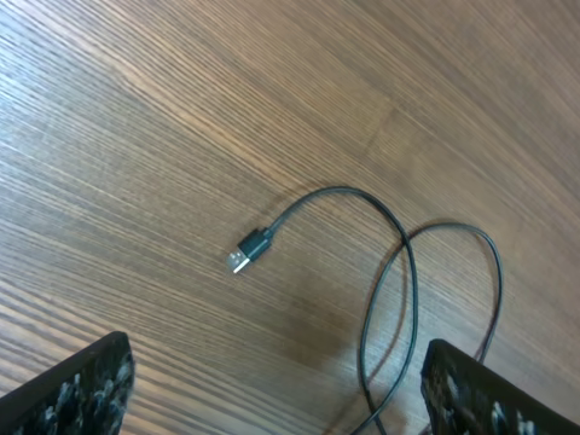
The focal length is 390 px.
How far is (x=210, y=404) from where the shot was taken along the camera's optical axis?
24.9cm

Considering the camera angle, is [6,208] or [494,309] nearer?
[6,208]

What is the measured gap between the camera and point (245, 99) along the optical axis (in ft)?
0.817

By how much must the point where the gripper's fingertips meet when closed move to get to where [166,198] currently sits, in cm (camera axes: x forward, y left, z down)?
(13.8, 7.1, -4.5)

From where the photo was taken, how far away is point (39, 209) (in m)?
0.208

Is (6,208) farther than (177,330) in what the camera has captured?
No

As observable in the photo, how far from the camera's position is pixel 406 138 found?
29.8 centimetres

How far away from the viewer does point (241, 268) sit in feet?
0.828

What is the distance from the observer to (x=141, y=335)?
0.231 meters

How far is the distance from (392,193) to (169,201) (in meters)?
0.161

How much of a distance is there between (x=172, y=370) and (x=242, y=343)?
4.6cm

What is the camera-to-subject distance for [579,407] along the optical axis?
15.57 inches

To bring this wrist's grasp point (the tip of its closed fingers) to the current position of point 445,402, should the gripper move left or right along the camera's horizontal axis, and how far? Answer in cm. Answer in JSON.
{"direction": "right", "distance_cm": 3.6}

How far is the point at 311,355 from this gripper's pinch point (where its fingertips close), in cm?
19.2

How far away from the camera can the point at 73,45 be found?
0.210m

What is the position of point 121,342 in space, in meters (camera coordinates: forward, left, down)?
(0.089, 0.039, 0.029)

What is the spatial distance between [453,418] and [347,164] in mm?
213

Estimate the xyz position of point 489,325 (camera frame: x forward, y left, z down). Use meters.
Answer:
(0.341, -0.174, 0.094)

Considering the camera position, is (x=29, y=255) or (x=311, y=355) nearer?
(x=29, y=255)

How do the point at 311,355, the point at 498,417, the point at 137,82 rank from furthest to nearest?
the point at 311,355, the point at 137,82, the point at 498,417

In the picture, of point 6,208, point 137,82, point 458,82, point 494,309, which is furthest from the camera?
point 494,309

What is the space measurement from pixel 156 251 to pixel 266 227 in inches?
2.76

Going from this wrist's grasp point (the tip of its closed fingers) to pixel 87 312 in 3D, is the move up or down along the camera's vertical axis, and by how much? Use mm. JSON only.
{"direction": "down", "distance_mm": 20}

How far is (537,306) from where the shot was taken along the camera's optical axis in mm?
364

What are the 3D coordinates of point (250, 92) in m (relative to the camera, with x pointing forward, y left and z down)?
(0.250, 0.025, -0.080)

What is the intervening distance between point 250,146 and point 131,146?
7.2cm

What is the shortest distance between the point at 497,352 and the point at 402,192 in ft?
0.575
